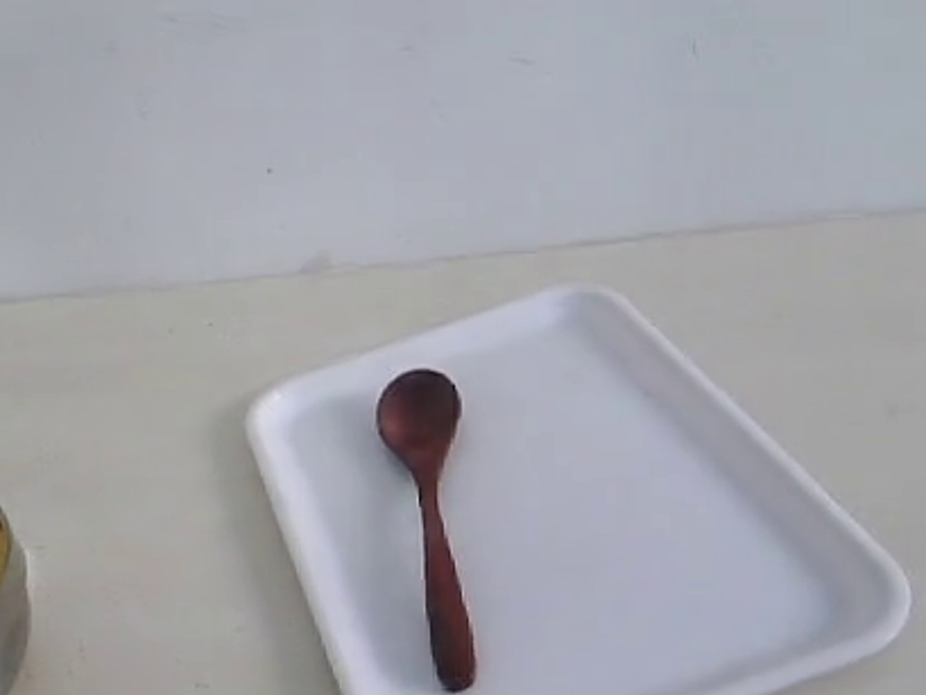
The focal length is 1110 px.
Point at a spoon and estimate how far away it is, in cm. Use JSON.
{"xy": [419, 408], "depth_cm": 52.4}
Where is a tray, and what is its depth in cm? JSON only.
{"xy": [662, 576], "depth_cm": 43.2}
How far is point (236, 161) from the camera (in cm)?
63.0
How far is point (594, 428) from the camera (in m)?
0.51
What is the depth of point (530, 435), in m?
0.51
